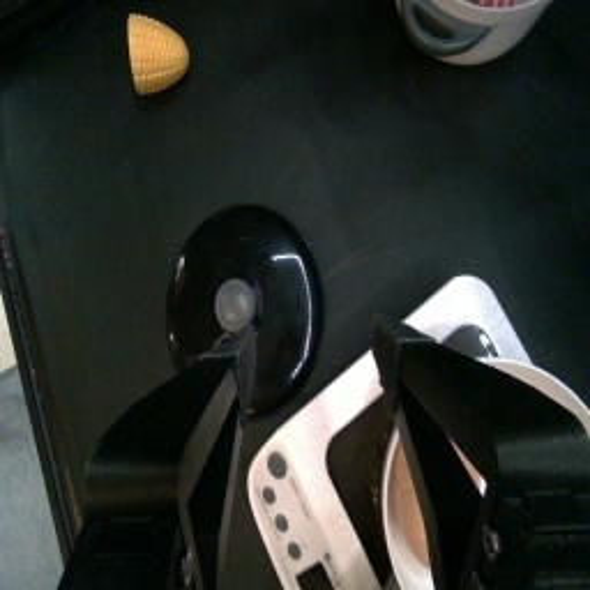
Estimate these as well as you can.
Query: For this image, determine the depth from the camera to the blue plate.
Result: I can't tell, because I don't see any blue plate.
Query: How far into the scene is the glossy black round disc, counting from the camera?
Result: 23.7 centimeters.
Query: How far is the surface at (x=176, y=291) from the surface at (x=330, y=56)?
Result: 17.4 centimeters.
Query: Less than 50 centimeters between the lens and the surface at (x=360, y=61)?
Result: Yes.
